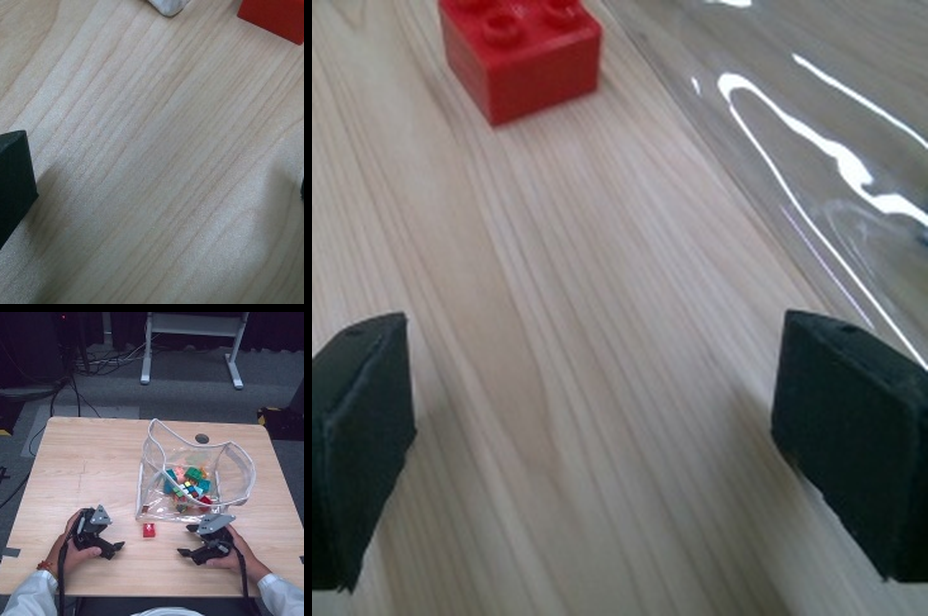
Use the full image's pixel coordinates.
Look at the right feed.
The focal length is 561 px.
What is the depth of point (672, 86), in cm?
15.1
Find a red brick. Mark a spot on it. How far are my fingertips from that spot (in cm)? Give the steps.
Where the fingertips would meet: at (591, 341), depth ≈ 11.2 cm
Red brick: at (518, 52), depth ≈ 13.0 cm
Forward = object depth − fingertip depth = 13.0 − 11.2 = 1.8 cm
Right of the fingertips ≈ -1.6 cm
Down from the fingertips ≈ -6.6 cm
Total distance = √(forward² + right² + down²) = √(1.8² + (-1.6)² + (-6.6)²) = 7.0 cm
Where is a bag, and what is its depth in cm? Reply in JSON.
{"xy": [903, 155], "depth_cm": 13.8}
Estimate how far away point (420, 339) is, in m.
0.114
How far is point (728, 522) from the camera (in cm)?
9.6
